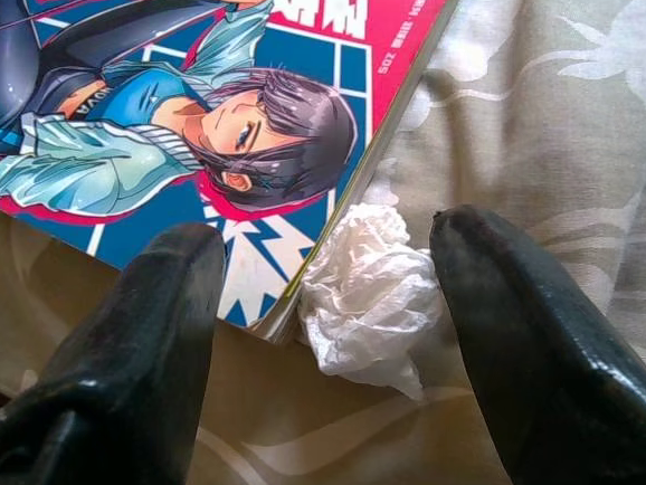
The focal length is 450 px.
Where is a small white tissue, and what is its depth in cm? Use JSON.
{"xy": [364, 300], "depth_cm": 10.1}
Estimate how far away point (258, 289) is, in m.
0.114
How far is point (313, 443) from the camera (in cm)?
12.4
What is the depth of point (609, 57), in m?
0.122
